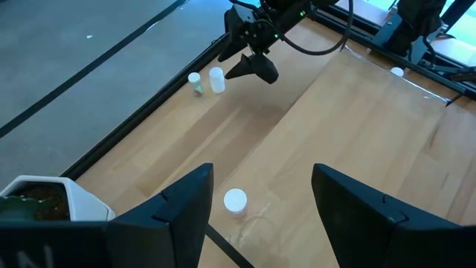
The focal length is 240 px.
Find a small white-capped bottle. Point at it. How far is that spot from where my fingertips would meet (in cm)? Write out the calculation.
Where the fingertips would meet: at (262, 178), depth ≈ 11.0 cm
Small white-capped bottle: at (235, 201), depth ≈ 27.3 cm
Ahead = object depth - fingertip depth = 27.3 - 11.0 = 16.3 cm
Right of the fingertips ≈ -1.6 cm
Down from the fingertips ≈ 5.5 cm
Total distance = sqrt(ahead^2 + right^2 + down^2) = sqrt(16.3^2 + (-1.6)^2 + 5.5^2) = 17.3 cm
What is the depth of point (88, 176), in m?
0.504
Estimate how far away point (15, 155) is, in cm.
145.5
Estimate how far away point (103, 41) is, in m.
1.884
